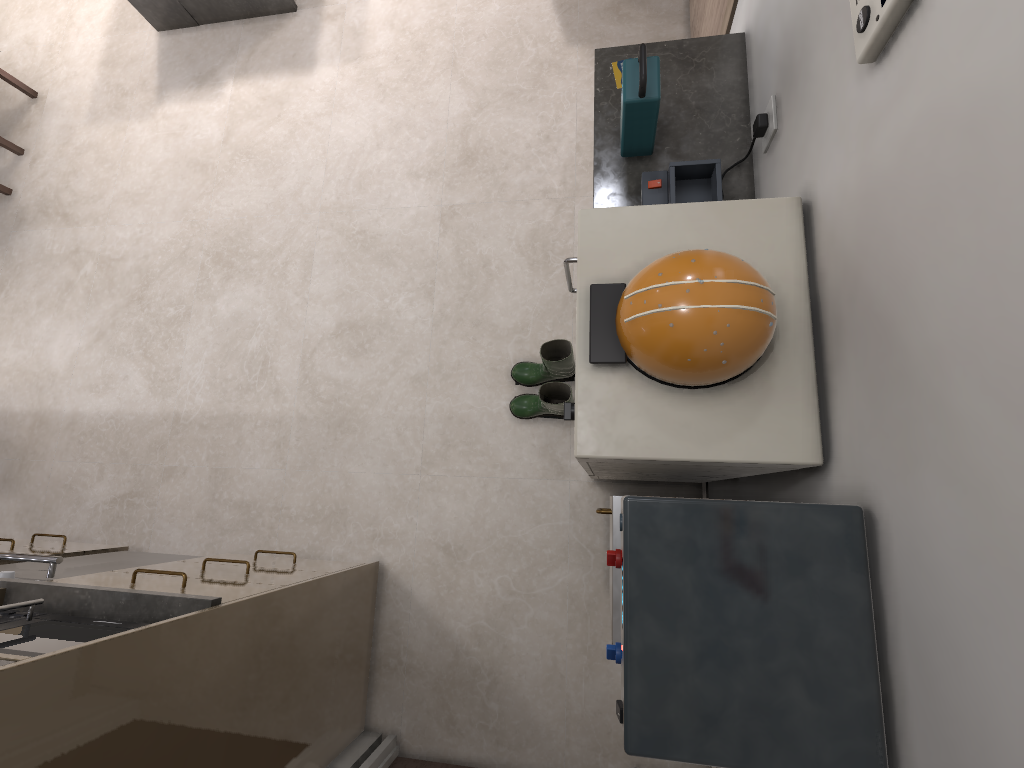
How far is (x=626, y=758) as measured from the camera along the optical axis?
68.42 inches

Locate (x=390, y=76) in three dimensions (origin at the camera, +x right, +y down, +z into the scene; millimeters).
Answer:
(-597, -1510, 2523)

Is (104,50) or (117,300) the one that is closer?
(117,300)

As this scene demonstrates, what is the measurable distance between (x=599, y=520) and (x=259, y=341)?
66.40 inches

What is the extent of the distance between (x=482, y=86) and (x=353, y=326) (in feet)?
4.210

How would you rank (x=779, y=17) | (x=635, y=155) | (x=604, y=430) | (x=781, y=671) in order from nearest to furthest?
1. (x=781, y=671)
2. (x=604, y=430)
3. (x=779, y=17)
4. (x=635, y=155)

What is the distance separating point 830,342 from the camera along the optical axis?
82.7cm

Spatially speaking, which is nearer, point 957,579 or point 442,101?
point 957,579

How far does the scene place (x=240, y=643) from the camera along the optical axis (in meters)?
1.256

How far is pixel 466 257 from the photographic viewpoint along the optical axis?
7.353 feet

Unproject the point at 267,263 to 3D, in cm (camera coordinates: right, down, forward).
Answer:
(-115.1, -56.7, 241.8)

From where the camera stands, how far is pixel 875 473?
0.688 meters

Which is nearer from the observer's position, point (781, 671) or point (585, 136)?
point (781, 671)

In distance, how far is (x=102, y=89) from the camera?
2857mm

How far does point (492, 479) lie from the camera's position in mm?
2017

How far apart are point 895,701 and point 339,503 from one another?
1.889 metres

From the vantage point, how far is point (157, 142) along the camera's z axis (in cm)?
270.1

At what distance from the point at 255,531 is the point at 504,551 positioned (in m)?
1.061

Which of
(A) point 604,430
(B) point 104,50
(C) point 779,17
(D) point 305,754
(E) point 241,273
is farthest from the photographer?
(B) point 104,50

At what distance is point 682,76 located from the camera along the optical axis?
1.348 metres

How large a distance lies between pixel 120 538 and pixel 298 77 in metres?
2.358

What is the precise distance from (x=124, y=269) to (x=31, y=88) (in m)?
1.400

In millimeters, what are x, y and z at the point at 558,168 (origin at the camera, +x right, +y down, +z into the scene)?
(204, -945, 2254)
